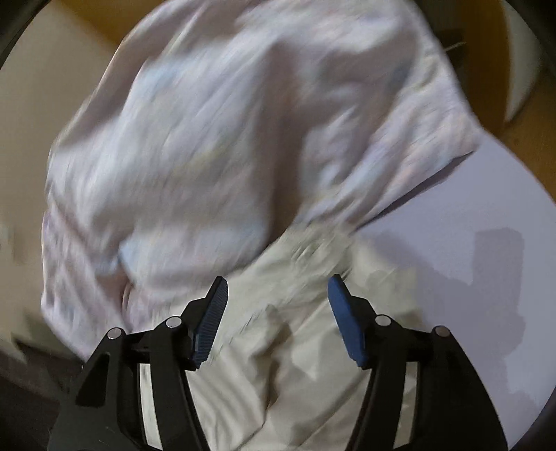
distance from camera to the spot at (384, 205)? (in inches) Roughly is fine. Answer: The camera is 9 in from the spot at (384, 205).
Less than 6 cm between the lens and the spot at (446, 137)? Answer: no
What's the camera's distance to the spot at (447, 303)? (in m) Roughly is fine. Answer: Roughly 0.16 m.
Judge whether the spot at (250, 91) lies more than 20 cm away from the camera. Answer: no
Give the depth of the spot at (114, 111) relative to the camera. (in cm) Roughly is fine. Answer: Its depth is about 14 cm.
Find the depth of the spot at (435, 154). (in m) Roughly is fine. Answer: It's roughly 0.17 m from the lens.
